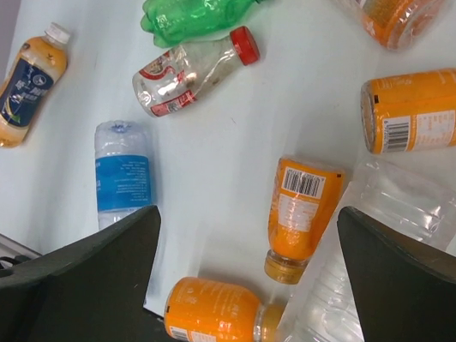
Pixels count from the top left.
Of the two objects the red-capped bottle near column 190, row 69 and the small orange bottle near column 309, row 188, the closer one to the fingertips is the small orange bottle.
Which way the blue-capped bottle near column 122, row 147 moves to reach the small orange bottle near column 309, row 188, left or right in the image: right.
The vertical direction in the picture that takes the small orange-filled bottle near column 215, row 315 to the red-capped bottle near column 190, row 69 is up.
